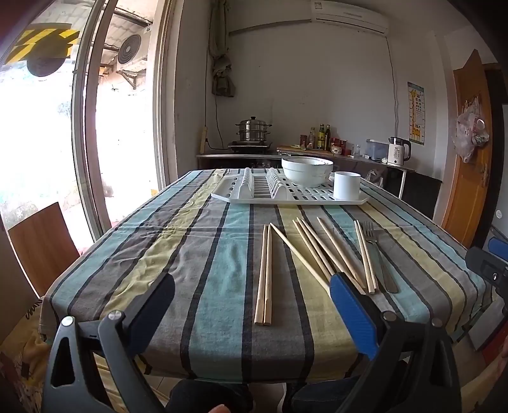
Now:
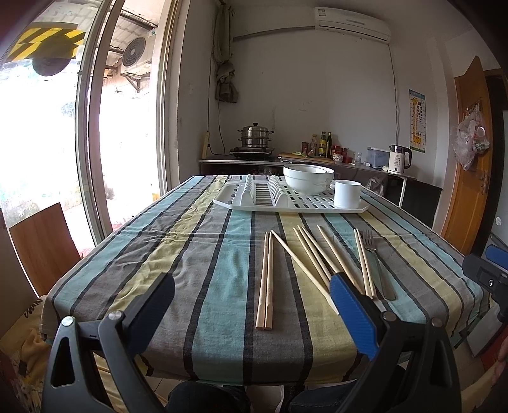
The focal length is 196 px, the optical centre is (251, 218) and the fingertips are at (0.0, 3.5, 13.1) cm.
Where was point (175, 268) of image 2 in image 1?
[172, 263]
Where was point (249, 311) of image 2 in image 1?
[248, 306]
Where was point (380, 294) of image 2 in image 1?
[382, 287]
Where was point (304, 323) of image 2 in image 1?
[304, 318]
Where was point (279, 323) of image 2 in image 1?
[279, 319]
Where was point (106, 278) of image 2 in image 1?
[103, 275]
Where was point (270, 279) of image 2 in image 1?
[269, 272]
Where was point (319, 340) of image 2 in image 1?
[320, 336]
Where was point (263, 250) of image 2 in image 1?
[262, 243]
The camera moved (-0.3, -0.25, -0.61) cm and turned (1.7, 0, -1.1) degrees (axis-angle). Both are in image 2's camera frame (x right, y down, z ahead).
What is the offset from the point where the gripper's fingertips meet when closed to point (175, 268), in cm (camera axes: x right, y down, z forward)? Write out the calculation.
Same point in image 1: (172, 263)
Lens distortion: small
With the camera's turn undone = (172, 263) rotated by (-1.7, 0, 1.1) degrees = (171, 268)
Disparity in x = 171 − 175 = -4 px, too small to triangulate
Depth by eye ≈ 23.4 cm
Right of the camera ≈ -9.7 cm
Down from the camera ≈ 6.5 cm
From the fingertips = (right, down, depth) − fingertips = (-9.7, 6.5, 23.4) − (0.0, 3.5, 13.1) = (-9.7, 3.0, 10.3) cm
Between the fingers? no
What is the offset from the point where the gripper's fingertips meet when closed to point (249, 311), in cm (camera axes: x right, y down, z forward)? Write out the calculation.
Same point in image 1: (248, 306)
Lens distortion: small
With the camera's turn undone = (248, 306) rotated by (-1.7, 0, 1.1) degrees = (246, 313)
Disparity in x = 246 − 249 = -3 px, too small to triangulate
Depth by eye ≈ 17.5 cm
Right of the camera ≈ -0.1 cm
Down from the camera ≈ 9.0 cm
From the fingertips = (right, down, depth) − fingertips = (-0.1, 9.0, 17.5) − (0.0, 3.5, 13.1) = (-0.1, 5.5, 4.4) cm
Between the fingers? no
